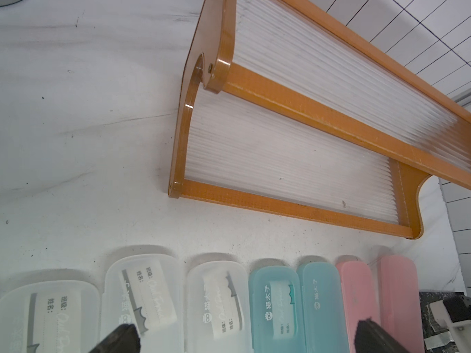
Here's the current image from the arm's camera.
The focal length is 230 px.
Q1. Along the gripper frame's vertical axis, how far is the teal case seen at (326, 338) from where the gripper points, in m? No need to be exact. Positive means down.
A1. 0.22

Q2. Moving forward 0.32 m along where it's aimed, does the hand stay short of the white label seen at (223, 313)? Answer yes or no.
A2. no

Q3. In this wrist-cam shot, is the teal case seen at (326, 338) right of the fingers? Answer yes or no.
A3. yes

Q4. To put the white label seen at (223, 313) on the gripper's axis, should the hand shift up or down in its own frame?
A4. down

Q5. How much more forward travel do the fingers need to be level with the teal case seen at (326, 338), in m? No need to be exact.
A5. 0.15

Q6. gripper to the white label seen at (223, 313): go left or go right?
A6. left

